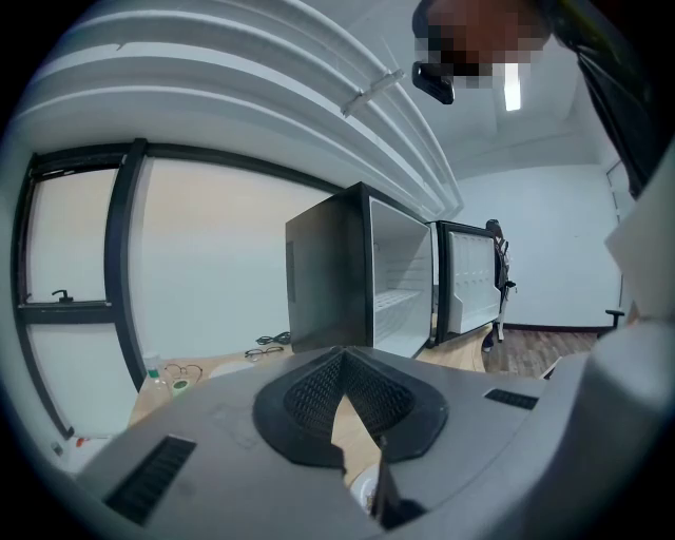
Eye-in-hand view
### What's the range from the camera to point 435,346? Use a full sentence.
Point 435,346 sits 21 in from the camera.

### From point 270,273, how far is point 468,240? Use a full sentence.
distance from point 270,273 to point 468,240 is roughly 42 in

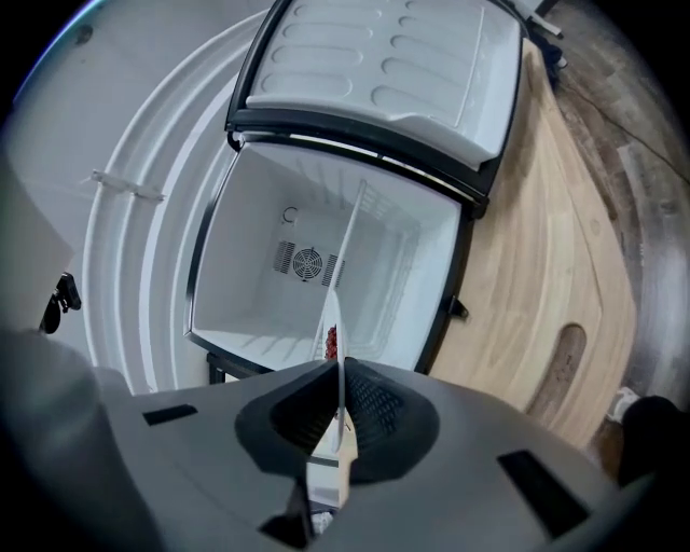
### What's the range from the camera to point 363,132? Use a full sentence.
Point 363,132 sits 7 in from the camera.

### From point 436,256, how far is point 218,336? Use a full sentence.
distance from point 436,256 to point 218,336 is roughly 17 in

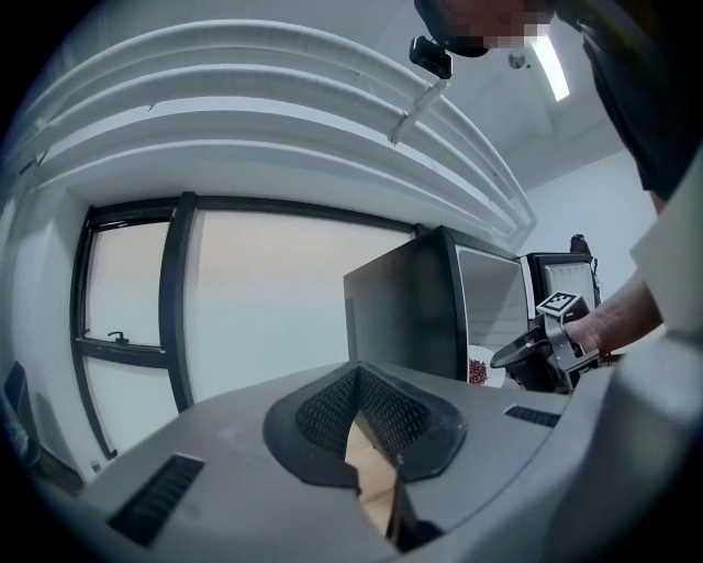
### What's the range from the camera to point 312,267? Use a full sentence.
Point 312,267 sits 38 in from the camera.

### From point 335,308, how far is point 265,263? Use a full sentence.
distance from point 335,308 to point 265,263 is roughly 19 in

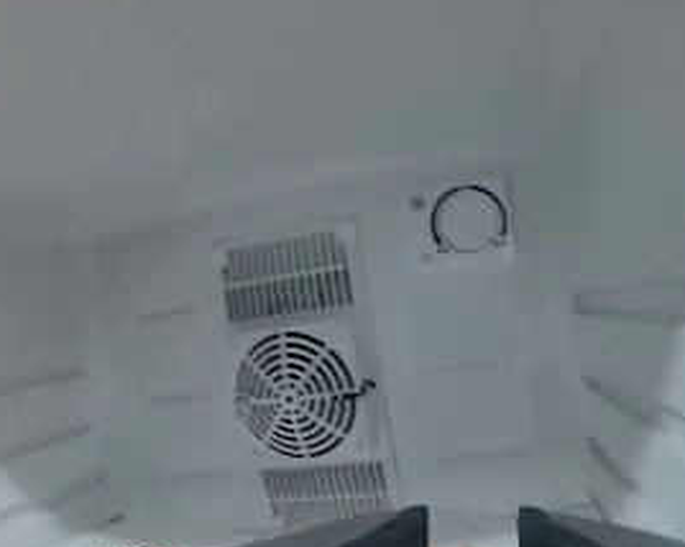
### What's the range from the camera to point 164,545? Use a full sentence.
Point 164,545 sits 11 in from the camera.

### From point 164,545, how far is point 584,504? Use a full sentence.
distance from point 164,545 to point 584,504 is roughly 13 in

